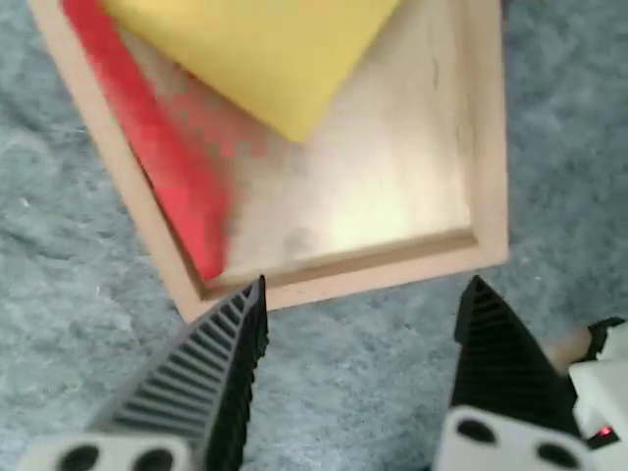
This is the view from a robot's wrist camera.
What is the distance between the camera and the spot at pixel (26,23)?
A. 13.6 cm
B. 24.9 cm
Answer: A
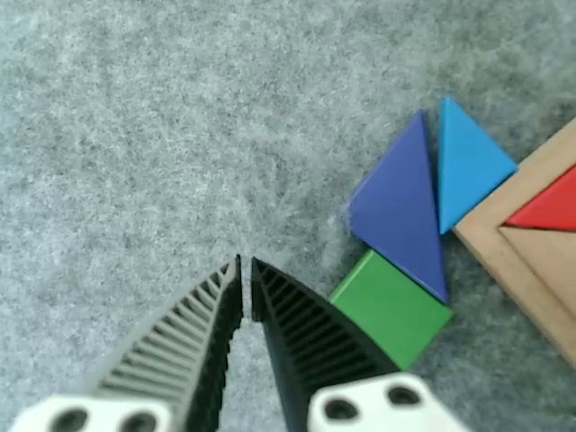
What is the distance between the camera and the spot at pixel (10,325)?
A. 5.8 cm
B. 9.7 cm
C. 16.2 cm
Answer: C
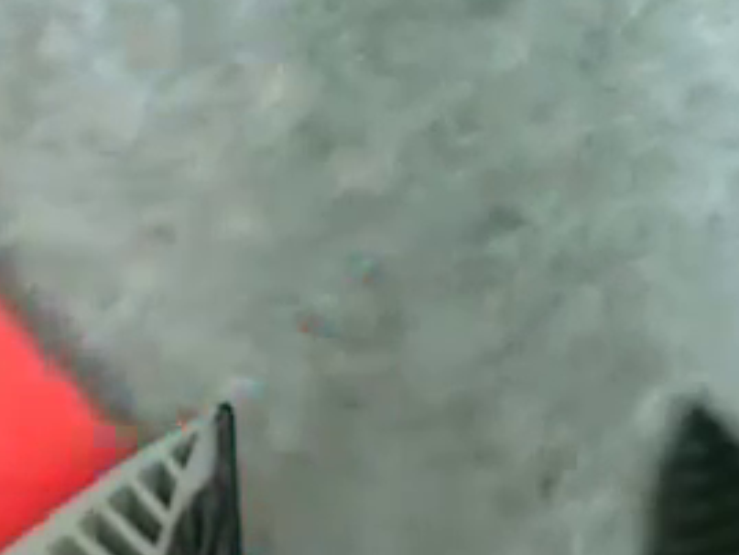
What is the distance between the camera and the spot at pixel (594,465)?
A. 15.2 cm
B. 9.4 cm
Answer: A
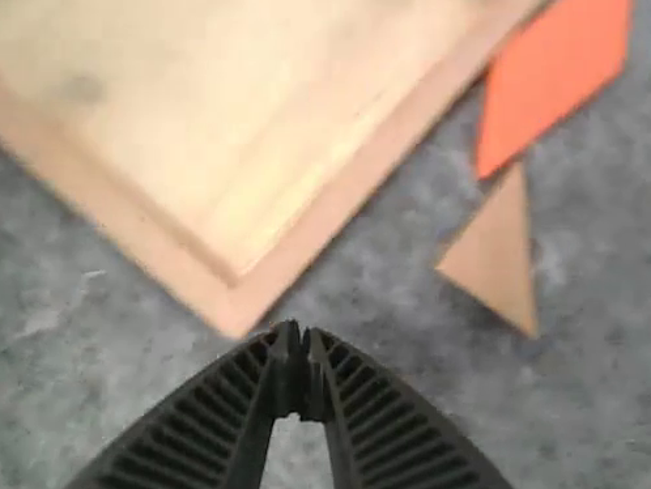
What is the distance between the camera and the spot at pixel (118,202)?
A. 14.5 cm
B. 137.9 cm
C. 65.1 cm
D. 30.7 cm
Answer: A
